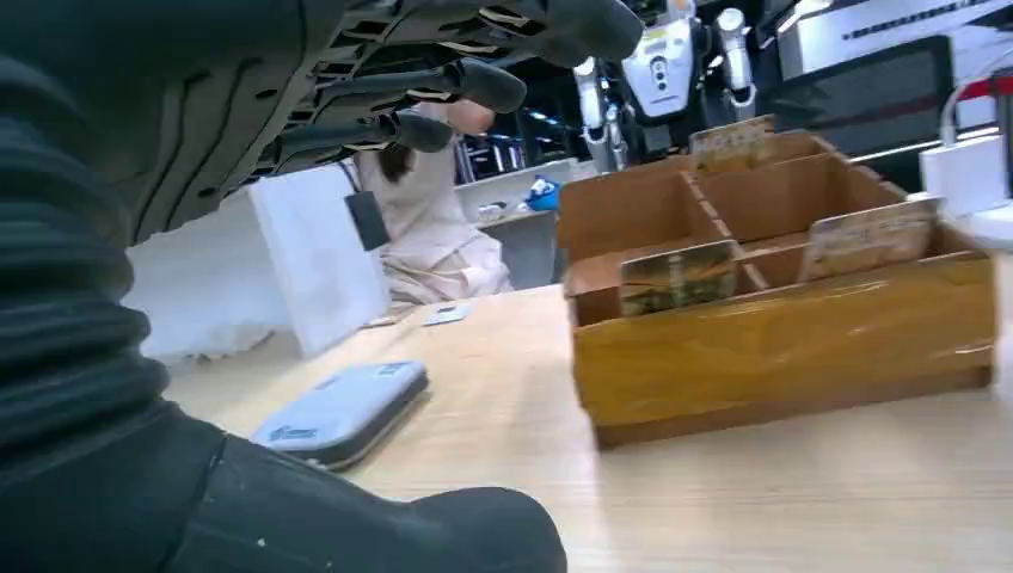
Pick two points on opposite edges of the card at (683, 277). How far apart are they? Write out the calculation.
True span ≈ 5.7 cm
Endpoints: (620, 290), (735, 267)
Span in the image = √((735 − 620)² + (290 − 267)²) = 117 px
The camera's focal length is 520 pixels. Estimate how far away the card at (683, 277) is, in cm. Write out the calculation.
Depth = focal length × true span / span in the image = 520 × 5.7 / 117 = 25.3 cm
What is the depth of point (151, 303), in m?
0.878
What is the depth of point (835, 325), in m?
0.259
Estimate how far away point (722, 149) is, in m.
0.357
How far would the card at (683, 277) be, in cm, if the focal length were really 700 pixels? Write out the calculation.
Depth = focal length × true span / span in the image = 700 × 5.7 / 117 = 34.1 cm
